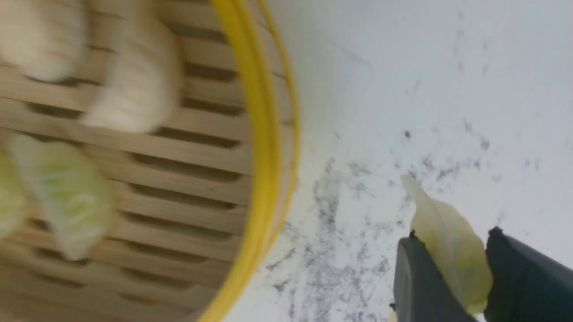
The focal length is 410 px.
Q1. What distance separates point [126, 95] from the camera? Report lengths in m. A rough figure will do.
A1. 0.15

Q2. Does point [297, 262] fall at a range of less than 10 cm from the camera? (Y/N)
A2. N

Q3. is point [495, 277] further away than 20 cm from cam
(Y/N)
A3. N

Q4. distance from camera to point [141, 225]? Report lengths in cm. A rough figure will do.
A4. 19

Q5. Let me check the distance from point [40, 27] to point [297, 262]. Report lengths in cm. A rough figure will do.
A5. 15

